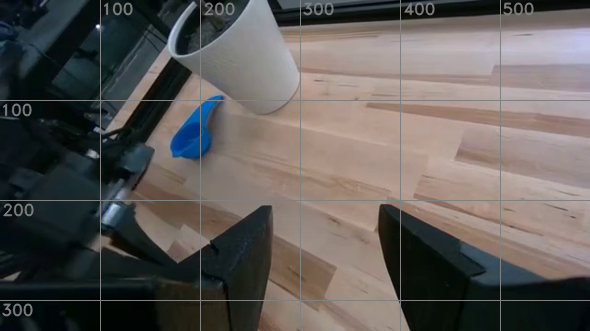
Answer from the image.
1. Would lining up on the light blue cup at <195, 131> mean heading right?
Nope.
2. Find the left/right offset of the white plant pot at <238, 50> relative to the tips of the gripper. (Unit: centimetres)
7.9 to the left
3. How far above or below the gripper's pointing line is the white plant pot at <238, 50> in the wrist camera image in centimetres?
6.1 up
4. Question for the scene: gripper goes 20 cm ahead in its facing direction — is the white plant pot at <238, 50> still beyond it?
Yep.
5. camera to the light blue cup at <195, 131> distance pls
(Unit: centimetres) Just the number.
46.4
